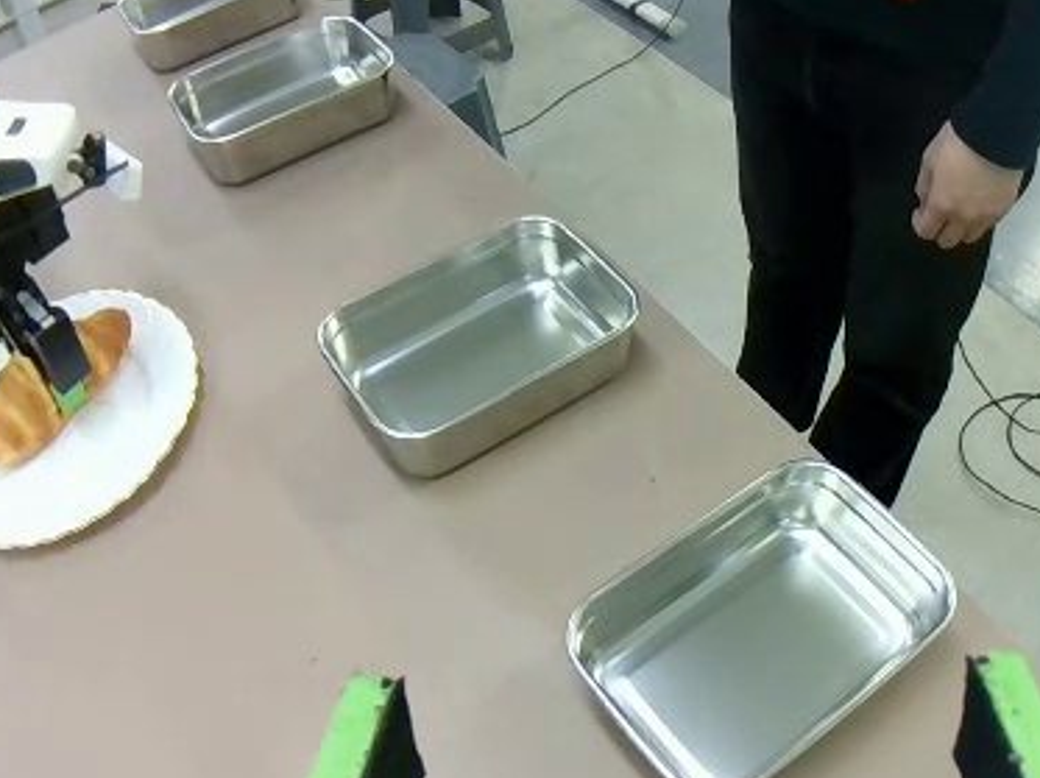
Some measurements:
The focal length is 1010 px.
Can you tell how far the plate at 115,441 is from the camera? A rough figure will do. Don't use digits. sixty-one centimetres
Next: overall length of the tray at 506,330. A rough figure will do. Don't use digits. nineteen centimetres
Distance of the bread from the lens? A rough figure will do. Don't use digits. fifty-nine centimetres
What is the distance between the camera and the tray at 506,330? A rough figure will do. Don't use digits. sixty-eight centimetres
